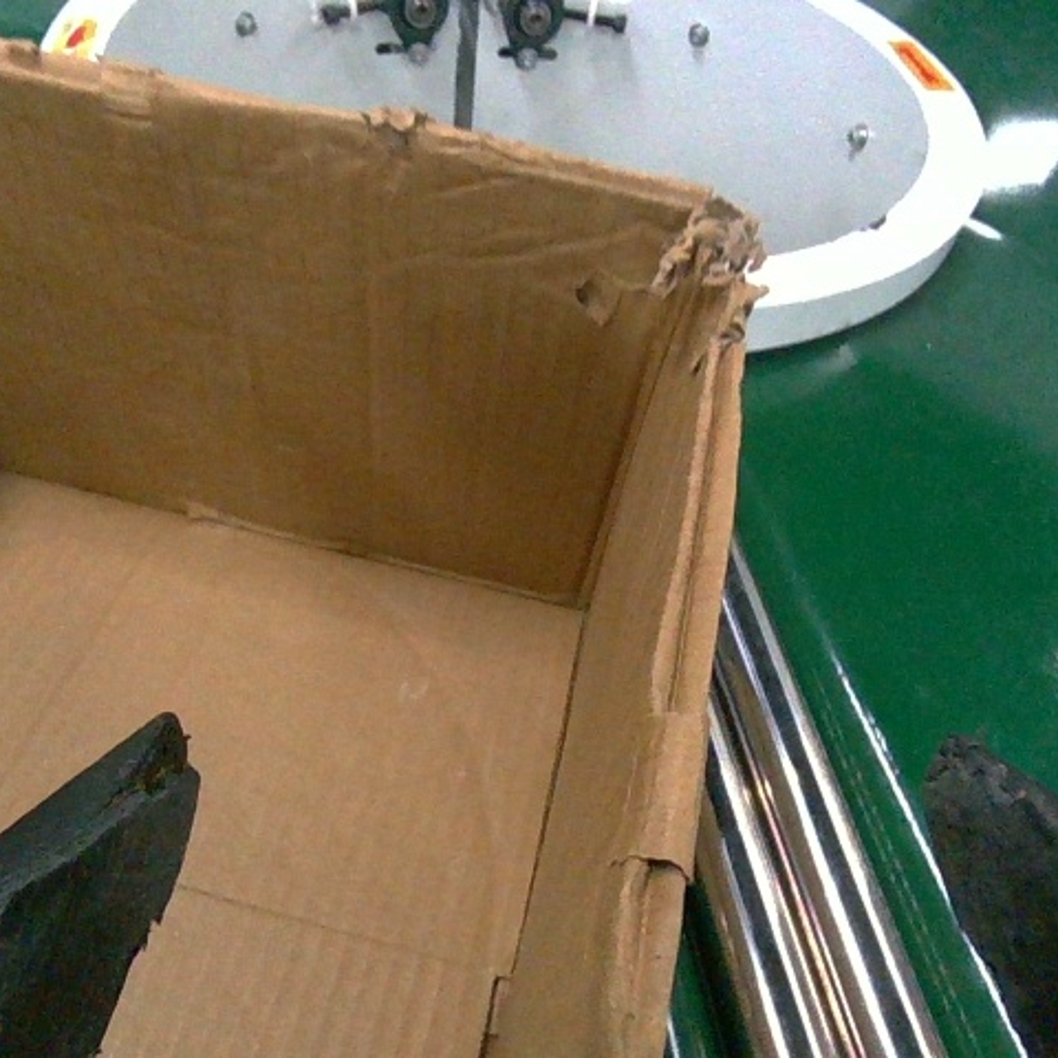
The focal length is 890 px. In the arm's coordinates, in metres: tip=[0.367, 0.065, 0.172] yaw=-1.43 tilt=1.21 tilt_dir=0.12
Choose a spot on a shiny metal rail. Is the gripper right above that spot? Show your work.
Shiny metal rail: pixel (785, 858)
Where the gripper would land: below the image
Error right in the image ≈ 0.115 m
Error up in the image ≈ 0.072 m
Image right, in the arm's axes = (cos(yaw), sin(yaw)) = (cos(-1.43), sin(-1.43)) = (0.140, -0.990)
Image up, in the arm's axes = (-sin(yaw), cos(yaw)) = (0.990, 0.140)
Move = error right × image right + error up × image up = 0.115 × (0.140, -0.990) + 0.072 × (0.990, 0.140) = (0.087, -0.104) m
New position = tip + move = (0.367, 0.065) + (0.087, -0.104) = (0.454, -0.039) m
Distance to move = √(0.087² + (-0.104)²) = 0.136 m
Lined up (within 0.02 m)? 0.136 ≥ 0.02, so no
